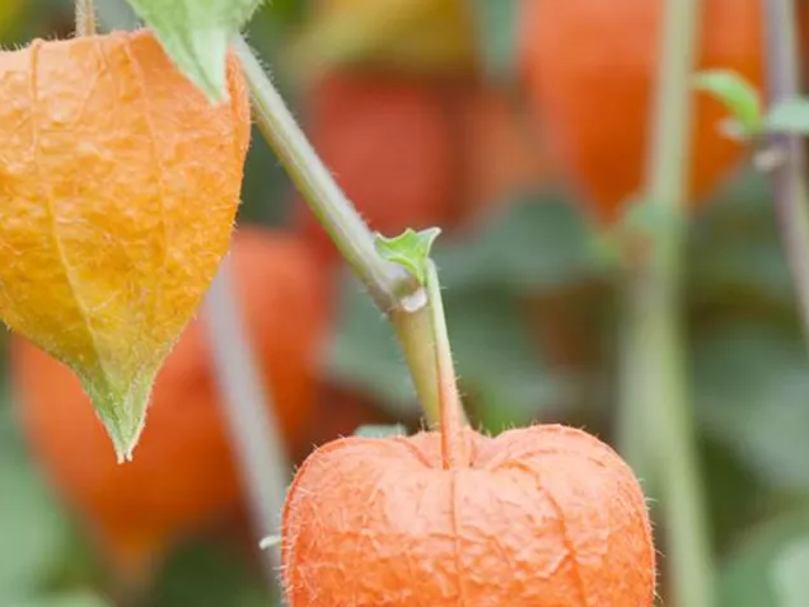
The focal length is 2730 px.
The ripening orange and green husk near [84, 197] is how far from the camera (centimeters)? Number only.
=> 32.8
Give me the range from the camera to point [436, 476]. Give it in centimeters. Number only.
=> 33.9
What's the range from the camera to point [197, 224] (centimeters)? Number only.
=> 33.4
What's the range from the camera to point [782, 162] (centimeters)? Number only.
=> 48.9
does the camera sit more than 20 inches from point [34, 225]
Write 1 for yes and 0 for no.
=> 0
